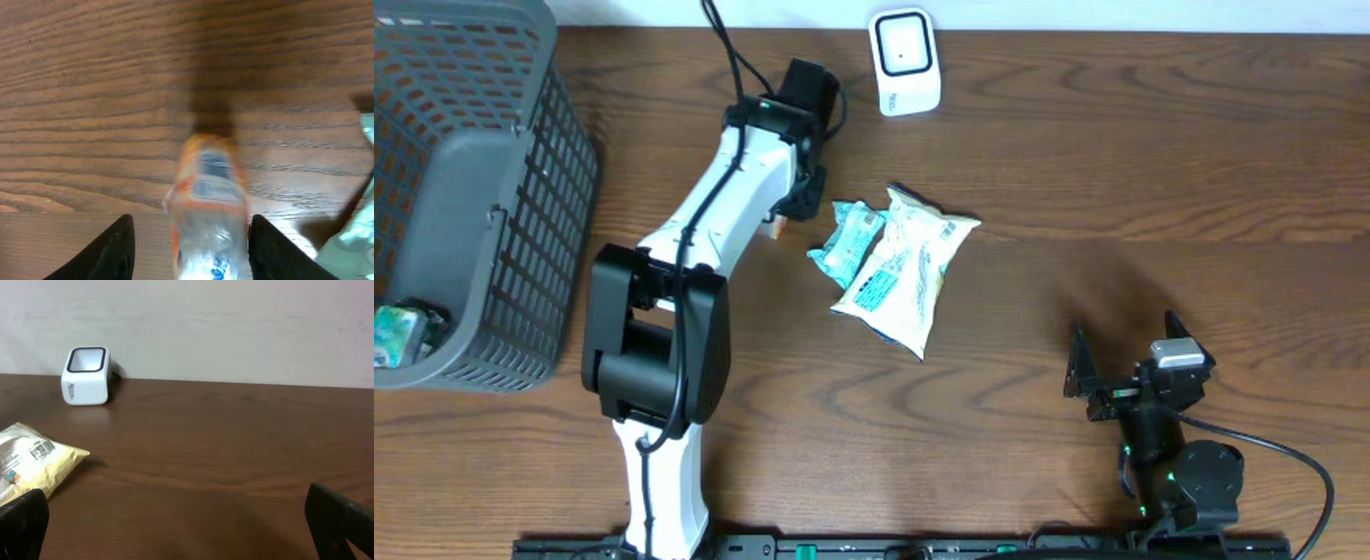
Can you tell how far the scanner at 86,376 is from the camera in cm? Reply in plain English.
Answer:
The scanner at 86,376 is at a depth of 46.4 cm.
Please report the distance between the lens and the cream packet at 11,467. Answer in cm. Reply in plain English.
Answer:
From the viewpoint of this photo, the cream packet at 11,467 is 28.2 cm away.
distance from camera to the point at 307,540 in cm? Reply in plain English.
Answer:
From the viewpoint of this photo, the point at 307,540 is 26.5 cm away.
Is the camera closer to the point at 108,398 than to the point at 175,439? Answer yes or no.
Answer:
no
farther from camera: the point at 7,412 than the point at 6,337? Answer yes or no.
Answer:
no
